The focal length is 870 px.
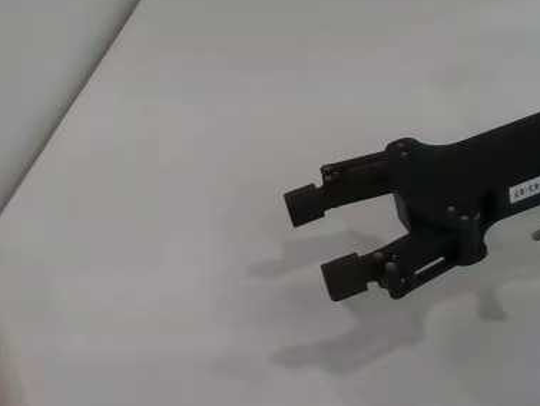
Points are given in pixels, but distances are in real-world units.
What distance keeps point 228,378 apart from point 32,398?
91 mm

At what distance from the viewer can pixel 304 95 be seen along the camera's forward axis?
603 millimetres

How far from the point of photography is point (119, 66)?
0.644 metres

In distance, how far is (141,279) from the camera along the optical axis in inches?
18.56

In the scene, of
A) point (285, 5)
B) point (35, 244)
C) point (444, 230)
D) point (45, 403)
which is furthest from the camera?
point (285, 5)

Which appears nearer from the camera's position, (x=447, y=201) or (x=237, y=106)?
(x=447, y=201)

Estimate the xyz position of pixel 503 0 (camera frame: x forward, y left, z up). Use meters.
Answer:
(0.697, -0.188, 0.163)

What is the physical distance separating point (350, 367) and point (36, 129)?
0.273 m

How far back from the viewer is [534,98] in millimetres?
588

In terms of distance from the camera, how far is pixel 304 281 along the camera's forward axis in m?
0.464

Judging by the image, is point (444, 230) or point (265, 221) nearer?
point (444, 230)

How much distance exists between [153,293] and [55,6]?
228mm

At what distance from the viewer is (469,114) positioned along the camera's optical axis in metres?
0.578

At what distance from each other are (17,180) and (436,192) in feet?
0.985

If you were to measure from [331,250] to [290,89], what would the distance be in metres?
0.168

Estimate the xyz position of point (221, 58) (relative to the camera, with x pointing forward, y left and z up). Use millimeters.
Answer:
(648, 36, 108)

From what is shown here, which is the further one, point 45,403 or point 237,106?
point 237,106

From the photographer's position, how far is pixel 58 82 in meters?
0.594

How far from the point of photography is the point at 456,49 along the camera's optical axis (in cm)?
64.3

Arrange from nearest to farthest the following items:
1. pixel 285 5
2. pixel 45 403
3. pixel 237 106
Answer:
pixel 45 403 → pixel 237 106 → pixel 285 5

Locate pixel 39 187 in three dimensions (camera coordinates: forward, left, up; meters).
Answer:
(0.536, 0.140, 0.010)

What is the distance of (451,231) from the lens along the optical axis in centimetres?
34.2

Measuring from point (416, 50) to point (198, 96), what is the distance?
0.167m
